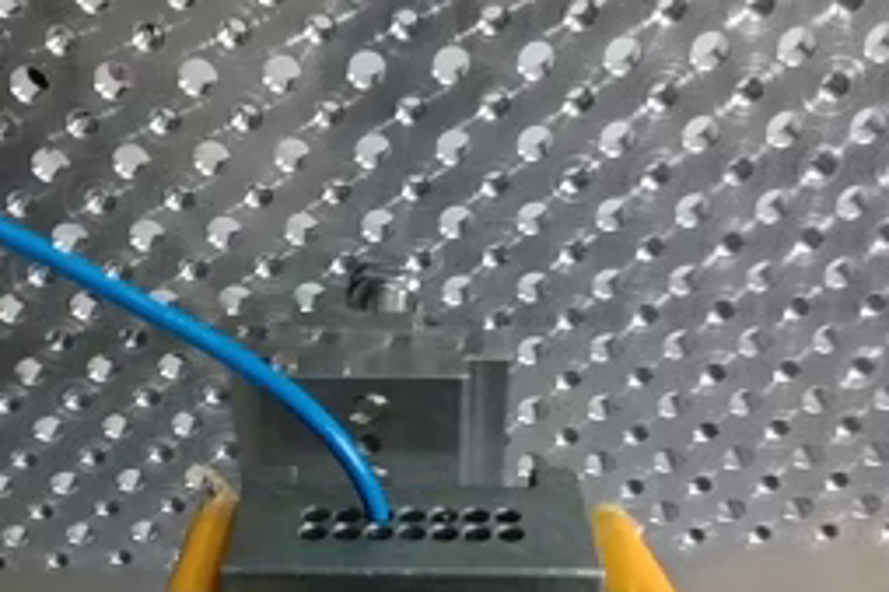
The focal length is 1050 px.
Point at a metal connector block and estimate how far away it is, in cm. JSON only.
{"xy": [407, 544], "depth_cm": 11.6}
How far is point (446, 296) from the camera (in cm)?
28.4
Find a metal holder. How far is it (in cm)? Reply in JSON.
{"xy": [372, 411], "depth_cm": 14.9}
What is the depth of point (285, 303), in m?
0.28
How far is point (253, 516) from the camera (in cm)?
12.1
